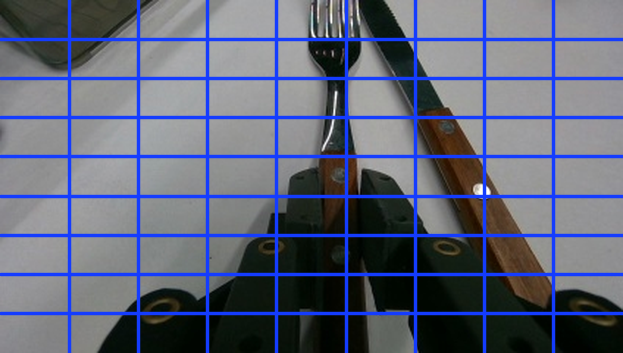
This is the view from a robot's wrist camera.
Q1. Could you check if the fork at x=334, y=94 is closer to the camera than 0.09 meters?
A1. no

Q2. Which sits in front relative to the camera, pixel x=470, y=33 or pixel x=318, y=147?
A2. pixel x=318, y=147

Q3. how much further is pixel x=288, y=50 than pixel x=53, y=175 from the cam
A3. 0.030 meters

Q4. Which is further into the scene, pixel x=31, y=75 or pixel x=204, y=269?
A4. pixel x=31, y=75

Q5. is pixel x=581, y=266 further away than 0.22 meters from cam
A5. no

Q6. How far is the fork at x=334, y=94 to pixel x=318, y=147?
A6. 0.025 meters

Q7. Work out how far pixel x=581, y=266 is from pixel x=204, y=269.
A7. 0.123 meters

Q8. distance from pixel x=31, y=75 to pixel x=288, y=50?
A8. 0.109 meters

